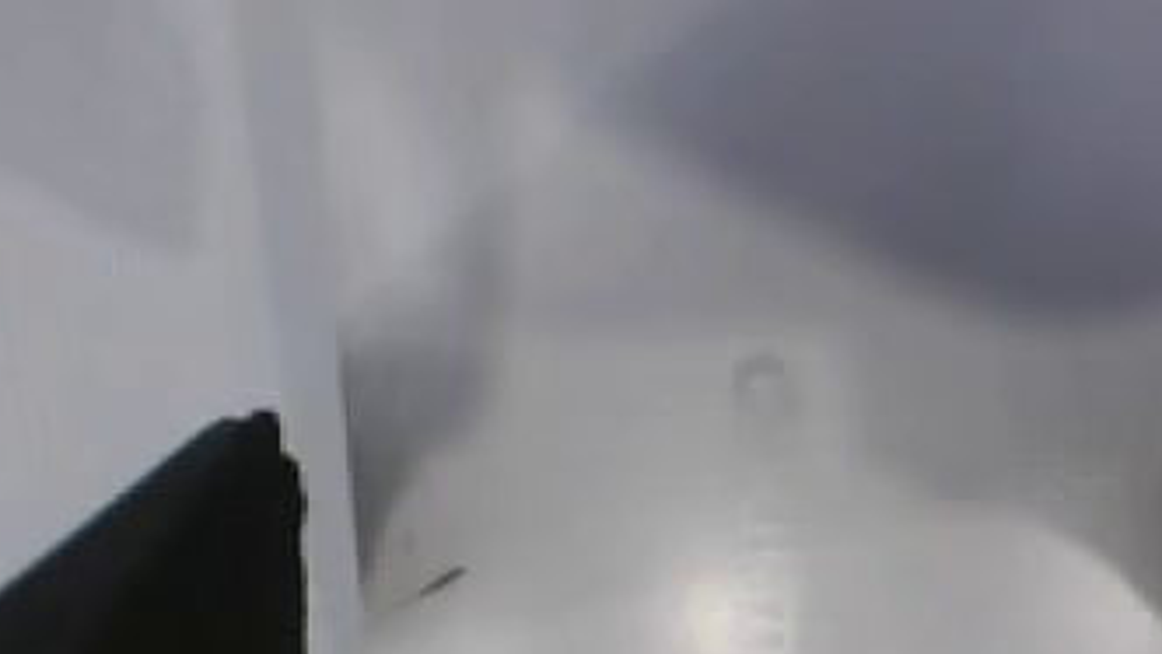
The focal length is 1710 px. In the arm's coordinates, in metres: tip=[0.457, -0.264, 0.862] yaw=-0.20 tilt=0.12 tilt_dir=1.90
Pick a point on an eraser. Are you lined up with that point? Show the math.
Eraser: pixel (778, 260)
Going straight down, the gripper lands at: (777, 494)
Gap right in the image ≈ 0.000 m
Gap up in the image ≈ 0.017 m
Image right, in the arm's axes = (cos(yaw), sin(yaw)) = (cos(-0.20), sin(-0.20)) = (0.980, -0.199)
Image up, in the arm's axes = (-sin(yaw), cos(yaw)) = (0.199, 0.980)
Move = gap right × image right + gap up × image up = 0.000 × (0.980, -0.199) + 0.017 × (0.199, 0.980) = (0.003, 0.017) m
Goal = tip + move = (0.457, -0.264) + (0.003, 0.017) = (0.460, -0.247) m
Distance to move = √(0.003² + 0.017²) = 0.017 m
Lined up (within 0.02 m)? 0.017 < 0.02, so yes
